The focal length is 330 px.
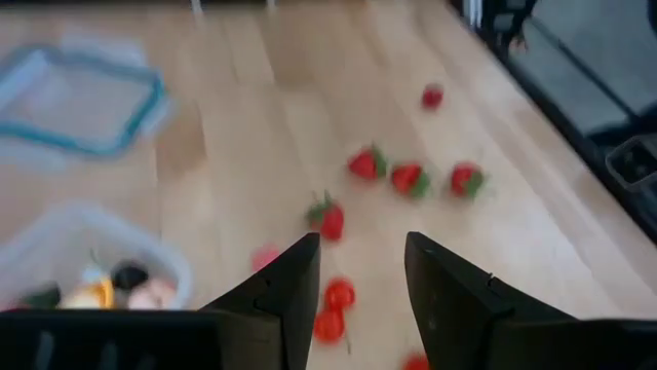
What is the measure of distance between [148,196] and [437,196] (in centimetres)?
28.1

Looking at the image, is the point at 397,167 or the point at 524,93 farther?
the point at 524,93

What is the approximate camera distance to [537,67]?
1856mm

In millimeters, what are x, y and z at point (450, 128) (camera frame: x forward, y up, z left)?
(399, 72, -143)

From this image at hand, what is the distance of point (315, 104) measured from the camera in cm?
39.5

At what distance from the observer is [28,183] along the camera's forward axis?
0.297m

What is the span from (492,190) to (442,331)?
0.320 meters

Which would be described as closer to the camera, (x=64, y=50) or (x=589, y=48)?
(x=64, y=50)

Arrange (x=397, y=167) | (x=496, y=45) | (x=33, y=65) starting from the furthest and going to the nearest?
1. (x=496, y=45)
2. (x=33, y=65)
3. (x=397, y=167)

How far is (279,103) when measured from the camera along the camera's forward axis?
389 millimetres

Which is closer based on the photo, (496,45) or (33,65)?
(33,65)

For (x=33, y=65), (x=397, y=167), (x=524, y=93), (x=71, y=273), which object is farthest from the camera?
(x=524, y=93)

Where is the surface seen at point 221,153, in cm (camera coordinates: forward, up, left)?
(34.1, 3.6, 11.3)

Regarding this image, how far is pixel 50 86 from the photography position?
353 mm

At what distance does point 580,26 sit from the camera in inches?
85.69

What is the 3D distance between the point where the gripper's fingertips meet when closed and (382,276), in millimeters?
192

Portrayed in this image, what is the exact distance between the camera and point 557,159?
395 mm

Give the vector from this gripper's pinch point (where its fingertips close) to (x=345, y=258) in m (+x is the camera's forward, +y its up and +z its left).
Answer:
(0.185, -0.043, -0.002)

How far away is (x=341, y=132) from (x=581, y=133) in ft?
1.027

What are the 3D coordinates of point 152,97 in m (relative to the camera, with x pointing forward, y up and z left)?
(0.359, 0.099, 0.195)

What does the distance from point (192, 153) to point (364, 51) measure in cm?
27.4

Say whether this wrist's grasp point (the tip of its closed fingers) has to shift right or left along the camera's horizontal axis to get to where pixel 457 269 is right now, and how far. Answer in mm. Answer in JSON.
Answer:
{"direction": "right", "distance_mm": 18}

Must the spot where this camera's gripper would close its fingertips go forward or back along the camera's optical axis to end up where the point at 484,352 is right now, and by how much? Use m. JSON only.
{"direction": "back", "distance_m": 0.051}

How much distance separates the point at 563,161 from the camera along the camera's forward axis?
1.291 ft

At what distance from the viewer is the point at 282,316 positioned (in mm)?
58

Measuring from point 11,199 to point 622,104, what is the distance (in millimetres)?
2404

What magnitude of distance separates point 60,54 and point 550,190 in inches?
22.69
